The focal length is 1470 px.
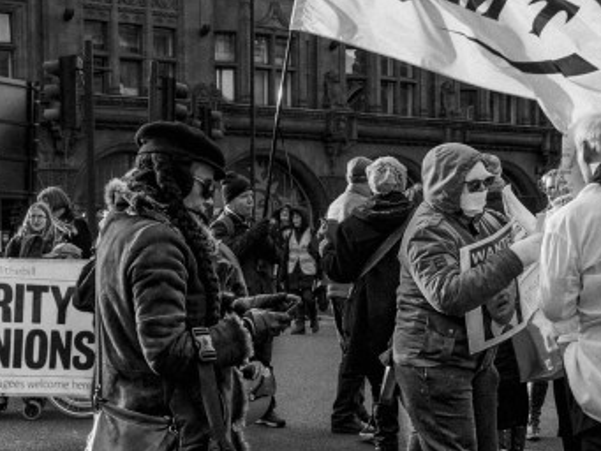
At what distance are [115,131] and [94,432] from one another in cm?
3447

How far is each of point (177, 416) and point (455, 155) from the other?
6.89 ft

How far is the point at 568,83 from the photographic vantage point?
810cm

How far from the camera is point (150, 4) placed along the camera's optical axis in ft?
131

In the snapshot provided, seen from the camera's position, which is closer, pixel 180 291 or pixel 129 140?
pixel 180 291

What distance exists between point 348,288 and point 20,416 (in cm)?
290

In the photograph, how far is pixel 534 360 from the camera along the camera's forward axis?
290 inches

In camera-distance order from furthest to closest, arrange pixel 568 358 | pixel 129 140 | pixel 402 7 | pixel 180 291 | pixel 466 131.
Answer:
pixel 466 131 > pixel 129 140 > pixel 402 7 > pixel 568 358 > pixel 180 291

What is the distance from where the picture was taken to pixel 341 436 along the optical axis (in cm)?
1075

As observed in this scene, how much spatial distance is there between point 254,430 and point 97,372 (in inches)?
261

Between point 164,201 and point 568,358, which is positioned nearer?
point 164,201

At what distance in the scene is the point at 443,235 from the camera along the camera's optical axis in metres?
5.82

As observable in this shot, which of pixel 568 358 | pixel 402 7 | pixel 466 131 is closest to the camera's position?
pixel 568 358

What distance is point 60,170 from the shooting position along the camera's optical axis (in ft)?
120

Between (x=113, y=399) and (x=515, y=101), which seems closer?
(x=113, y=399)

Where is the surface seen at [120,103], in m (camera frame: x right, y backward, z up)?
(-4.65, -38.50, 3.16)

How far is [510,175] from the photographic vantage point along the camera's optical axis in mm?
48322

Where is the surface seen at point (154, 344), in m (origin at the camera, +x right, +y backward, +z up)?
(-0.40, -4.04, -0.33)

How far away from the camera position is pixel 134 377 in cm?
422

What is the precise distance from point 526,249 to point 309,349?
44.1 feet

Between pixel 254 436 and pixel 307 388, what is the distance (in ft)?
10.8

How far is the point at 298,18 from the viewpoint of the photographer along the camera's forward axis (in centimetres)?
781

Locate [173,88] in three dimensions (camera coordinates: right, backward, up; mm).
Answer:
(-1281, -15019, 1375)
